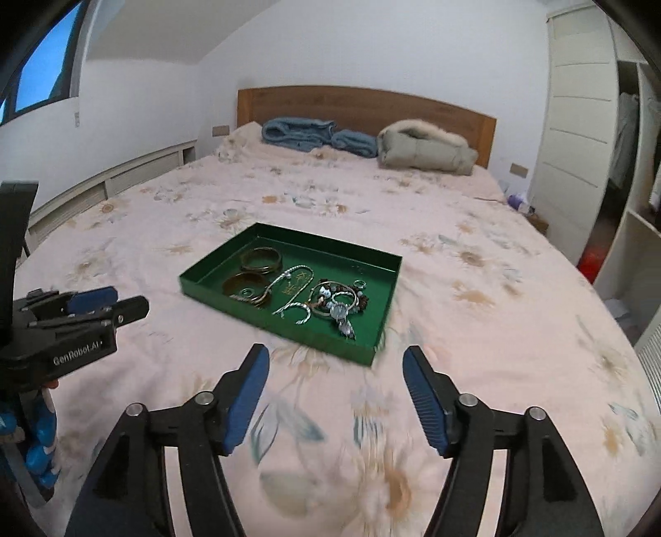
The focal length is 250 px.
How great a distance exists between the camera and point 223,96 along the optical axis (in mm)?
1454

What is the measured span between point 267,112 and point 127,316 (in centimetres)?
185.4

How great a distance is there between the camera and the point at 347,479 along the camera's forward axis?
0.175 metres

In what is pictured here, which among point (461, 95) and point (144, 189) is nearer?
point (144, 189)

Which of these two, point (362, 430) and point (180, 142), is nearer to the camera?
point (362, 430)

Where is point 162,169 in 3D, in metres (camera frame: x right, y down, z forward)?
(-1.293, -0.836, 1.430)

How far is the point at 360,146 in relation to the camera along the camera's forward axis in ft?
4.182

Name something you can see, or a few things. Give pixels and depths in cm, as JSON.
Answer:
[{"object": "shallow green rectangular tray", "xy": [370, 350], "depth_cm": 26.7}]

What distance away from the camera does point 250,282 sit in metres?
0.381

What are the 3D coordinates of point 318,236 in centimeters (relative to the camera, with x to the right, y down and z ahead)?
(-3.3, -8.3, 46.7)

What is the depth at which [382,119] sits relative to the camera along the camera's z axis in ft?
4.666

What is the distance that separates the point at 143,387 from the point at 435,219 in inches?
29.62

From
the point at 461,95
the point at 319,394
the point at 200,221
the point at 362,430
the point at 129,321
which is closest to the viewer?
the point at 129,321

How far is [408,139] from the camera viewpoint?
1135mm

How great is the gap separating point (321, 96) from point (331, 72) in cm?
20.1

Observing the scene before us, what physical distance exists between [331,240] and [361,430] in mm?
329

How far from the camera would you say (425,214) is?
70.9 cm

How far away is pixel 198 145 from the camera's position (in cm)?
172.7
